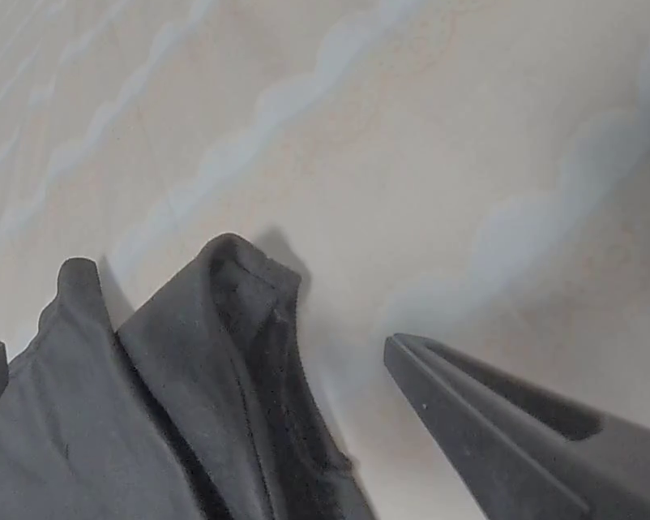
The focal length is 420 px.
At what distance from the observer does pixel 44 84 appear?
220 millimetres

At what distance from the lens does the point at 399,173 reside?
0.387ft

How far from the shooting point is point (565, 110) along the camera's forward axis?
3.98 inches

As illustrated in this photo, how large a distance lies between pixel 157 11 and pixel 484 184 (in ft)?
0.578

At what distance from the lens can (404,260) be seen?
0.114 meters

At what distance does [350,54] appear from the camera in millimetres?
129

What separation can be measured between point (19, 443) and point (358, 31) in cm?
22.2

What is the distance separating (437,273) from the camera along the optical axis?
0.363ft

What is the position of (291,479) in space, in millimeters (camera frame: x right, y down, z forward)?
(-6, 57, 109)

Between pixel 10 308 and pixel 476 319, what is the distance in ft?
0.713

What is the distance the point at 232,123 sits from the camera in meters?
0.144

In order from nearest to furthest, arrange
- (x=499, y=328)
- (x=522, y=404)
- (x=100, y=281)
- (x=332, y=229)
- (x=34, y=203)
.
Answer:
1. (x=522, y=404)
2. (x=499, y=328)
3. (x=332, y=229)
4. (x=100, y=281)
5. (x=34, y=203)

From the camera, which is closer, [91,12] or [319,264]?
[319,264]

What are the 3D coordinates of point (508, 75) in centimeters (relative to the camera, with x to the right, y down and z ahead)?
(5.2, -4.6, 10.8)

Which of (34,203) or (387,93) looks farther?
(34,203)

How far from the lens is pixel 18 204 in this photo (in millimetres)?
204

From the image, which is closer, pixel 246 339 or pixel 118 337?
pixel 246 339

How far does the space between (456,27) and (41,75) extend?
267mm

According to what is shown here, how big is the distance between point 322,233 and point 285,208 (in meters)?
0.015

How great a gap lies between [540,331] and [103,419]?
13.8 cm

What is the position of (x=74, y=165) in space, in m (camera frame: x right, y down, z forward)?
(-0.126, -0.044, 0.185)

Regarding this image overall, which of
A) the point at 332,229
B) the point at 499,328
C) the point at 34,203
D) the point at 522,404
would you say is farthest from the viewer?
the point at 34,203

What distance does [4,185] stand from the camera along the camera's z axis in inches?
8.60
